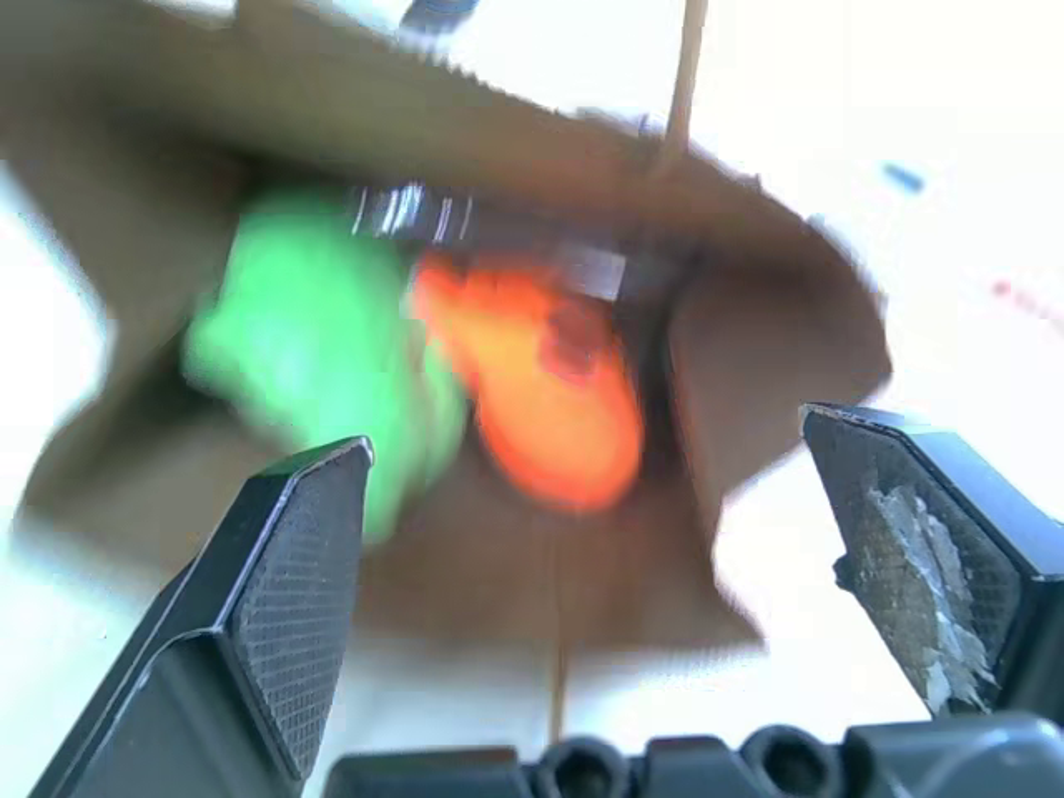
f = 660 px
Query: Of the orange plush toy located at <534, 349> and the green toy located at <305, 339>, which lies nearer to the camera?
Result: the green toy
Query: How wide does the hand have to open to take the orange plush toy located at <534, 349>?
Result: 5.1 cm
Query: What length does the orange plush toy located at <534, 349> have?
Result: 8.9 cm
